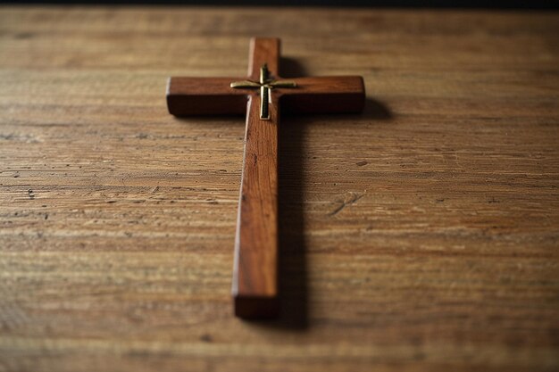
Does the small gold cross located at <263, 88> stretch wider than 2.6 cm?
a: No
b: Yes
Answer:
b
